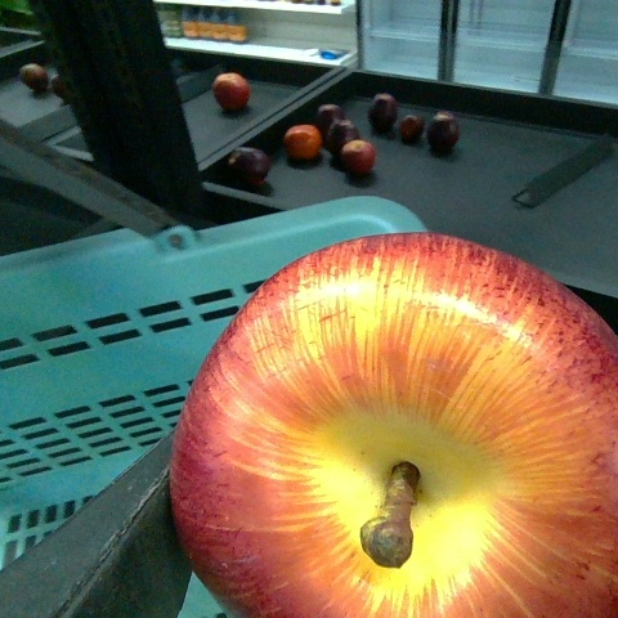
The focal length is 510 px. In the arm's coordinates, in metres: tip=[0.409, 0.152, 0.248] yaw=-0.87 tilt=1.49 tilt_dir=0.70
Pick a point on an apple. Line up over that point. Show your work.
Apple: at (417, 437)
Going straight down, the gripper lands at: (410, 430)
Error right in the picture ≈ -0.002 m
Error up in the picture ≈ -0.024 m
Picture right, in the arm's axes = (cos(yaw), sin(yaw)) = (cos(-0.87), sin(-0.87)) = (0.645, -0.764)
Picture up, in the arm's axes = (-sin(yaw), cos(yaw)) = (0.764, 0.645)
Move = error right * picture right + error up * picture up = -0.002 * (0.645, -0.764) + (-0.024) * (0.764, 0.645) = (-0.020, -0.014) m
New position = tip + move = (0.409, 0.152) + (-0.020, -0.014) = (0.389, 0.138) m
Length of the move = sqrt((-0.020)^2 + (-0.014)^2) = 0.024 m
Lined up already (within 0.02 m)? 0.024 >= 0.02, so no
